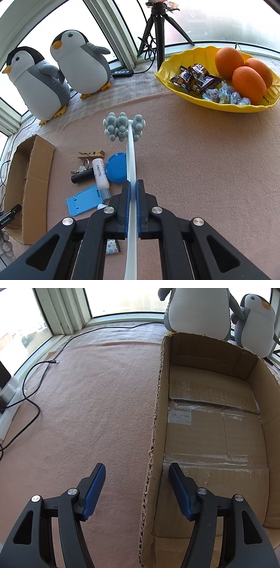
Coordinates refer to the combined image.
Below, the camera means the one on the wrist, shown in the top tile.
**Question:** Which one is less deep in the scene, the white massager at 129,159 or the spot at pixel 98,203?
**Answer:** the white massager at 129,159

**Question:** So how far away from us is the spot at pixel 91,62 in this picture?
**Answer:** about 28 centimetres

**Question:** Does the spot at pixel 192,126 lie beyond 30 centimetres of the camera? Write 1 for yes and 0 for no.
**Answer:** 0

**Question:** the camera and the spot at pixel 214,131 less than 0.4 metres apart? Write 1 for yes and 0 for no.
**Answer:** 1

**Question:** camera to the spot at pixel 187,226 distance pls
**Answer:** about 6 centimetres

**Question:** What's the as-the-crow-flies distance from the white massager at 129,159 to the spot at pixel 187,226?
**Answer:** about 9 centimetres

